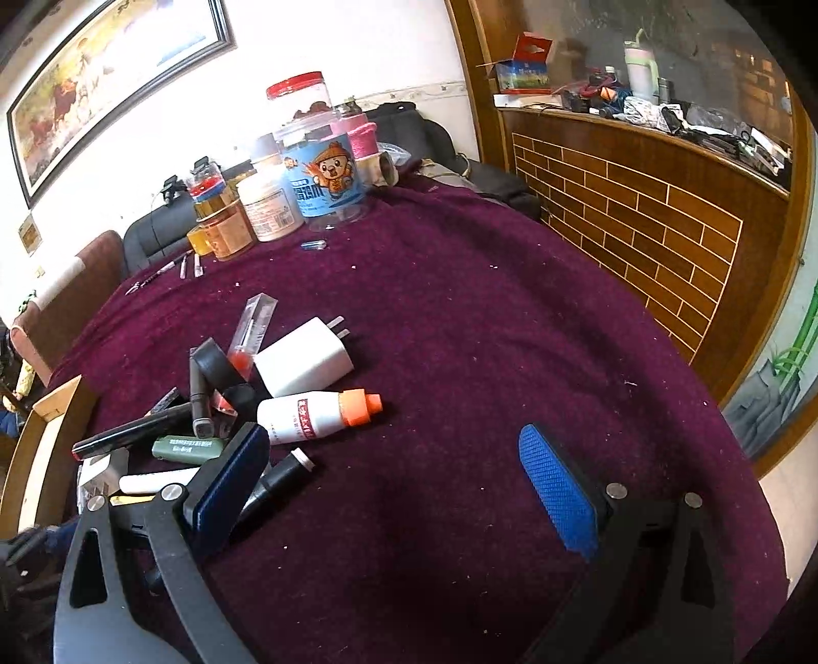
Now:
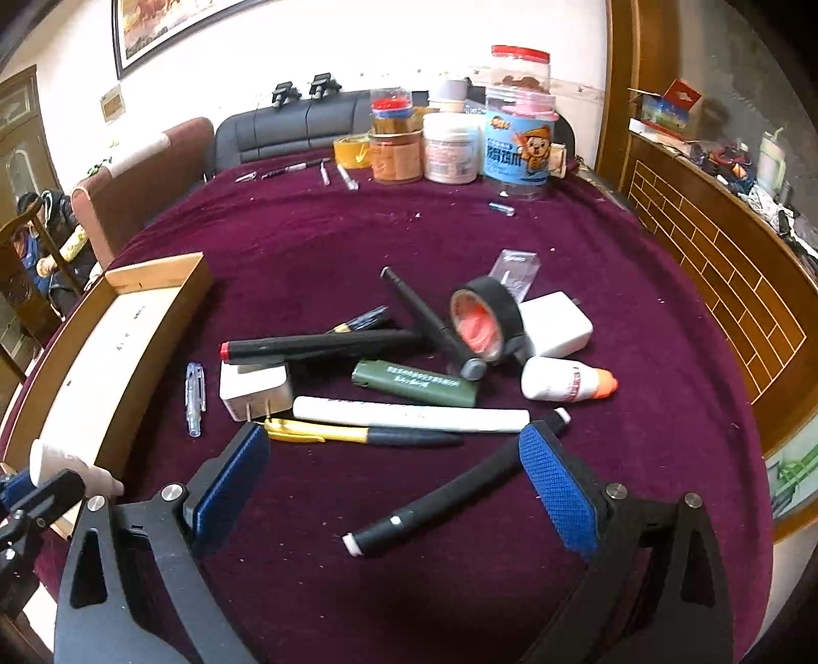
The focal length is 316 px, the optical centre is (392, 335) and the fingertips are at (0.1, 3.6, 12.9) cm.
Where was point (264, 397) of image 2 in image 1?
[100, 481]
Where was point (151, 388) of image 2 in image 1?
[64, 492]
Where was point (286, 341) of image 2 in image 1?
[107, 433]
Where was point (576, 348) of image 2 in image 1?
[341, 372]
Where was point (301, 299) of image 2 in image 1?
[146, 394]
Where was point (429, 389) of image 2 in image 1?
[191, 453]
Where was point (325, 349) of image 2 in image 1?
[132, 435]
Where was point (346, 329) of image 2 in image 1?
[149, 413]
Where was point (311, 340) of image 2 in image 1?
[122, 430]
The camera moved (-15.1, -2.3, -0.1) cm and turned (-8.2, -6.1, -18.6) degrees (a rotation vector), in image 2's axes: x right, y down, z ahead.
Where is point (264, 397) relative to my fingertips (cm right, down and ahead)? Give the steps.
In image 1: (100, 481)
Lens distortion: too large to triangulate
Depth ≈ 17.9 cm
Right of the camera ≈ -7.9 cm
Down from the camera ≈ 3.8 cm
From the fingertips = (right, down, depth) − fingertips = (-7.9, 3.8, 17.9) − (0.1, 3.6, 12.9) = (-8.0, 0.2, 5.0) cm
Between the fingers? no
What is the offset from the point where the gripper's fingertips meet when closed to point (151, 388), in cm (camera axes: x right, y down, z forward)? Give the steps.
In image 1: (64, 492)
Lens distortion: too large to triangulate
Depth ≈ 20.1 cm
Right of the camera ≈ -19.9 cm
Down from the camera ≈ 4.4 cm
From the fingertips = (right, down, depth) − fingertips = (-19.9, 4.4, 20.1) − (0.1, 3.6, 12.9) = (-20.0, 0.8, 7.2) cm
Between the fingers? no
